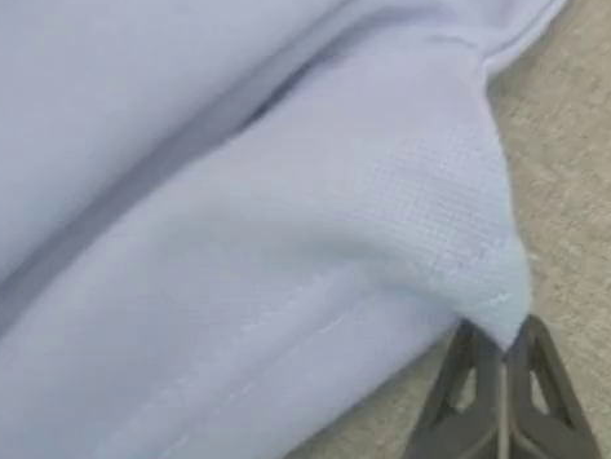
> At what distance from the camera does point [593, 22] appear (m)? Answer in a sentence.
The depth is 0.13 m.
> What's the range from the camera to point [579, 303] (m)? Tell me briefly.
About 0.11 m.
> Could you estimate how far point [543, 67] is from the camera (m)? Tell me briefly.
About 0.12 m from the camera.
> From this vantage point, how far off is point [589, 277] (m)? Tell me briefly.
Roughly 0.11 m from the viewpoint.
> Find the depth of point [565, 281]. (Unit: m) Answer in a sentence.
Its depth is about 0.11 m.
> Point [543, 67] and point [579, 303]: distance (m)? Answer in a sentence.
I get 0.05 m.
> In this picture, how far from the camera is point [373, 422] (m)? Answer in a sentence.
It's about 0.11 m away.
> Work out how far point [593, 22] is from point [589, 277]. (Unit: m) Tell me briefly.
Just about 0.06 m.
